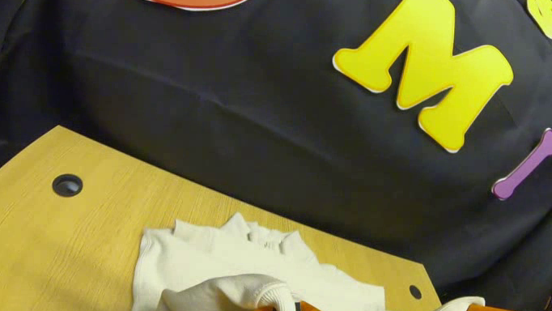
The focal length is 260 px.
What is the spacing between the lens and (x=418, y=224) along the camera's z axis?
0.60 meters

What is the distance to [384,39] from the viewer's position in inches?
15.08

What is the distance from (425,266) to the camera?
0.70 meters

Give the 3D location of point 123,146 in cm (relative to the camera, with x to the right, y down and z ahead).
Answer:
(-31.6, -3.4, 47.3)

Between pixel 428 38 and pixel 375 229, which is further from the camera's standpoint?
pixel 375 229

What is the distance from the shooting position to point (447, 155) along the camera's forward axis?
0.49 meters

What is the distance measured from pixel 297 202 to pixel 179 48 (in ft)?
1.40

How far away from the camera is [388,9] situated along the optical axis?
352 millimetres

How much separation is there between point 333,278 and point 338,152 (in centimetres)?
28.6

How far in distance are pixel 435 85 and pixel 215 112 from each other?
41.5 centimetres

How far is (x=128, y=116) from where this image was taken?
440 millimetres

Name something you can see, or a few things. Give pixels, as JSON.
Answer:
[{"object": "garment", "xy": [228, 289]}]

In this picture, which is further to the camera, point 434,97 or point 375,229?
point 375,229

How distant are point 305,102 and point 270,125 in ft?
0.26

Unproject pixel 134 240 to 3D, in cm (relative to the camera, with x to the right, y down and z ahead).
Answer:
(-21.5, 13.5, 32.6)

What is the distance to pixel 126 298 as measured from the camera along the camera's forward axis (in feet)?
0.79

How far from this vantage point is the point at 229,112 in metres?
0.44
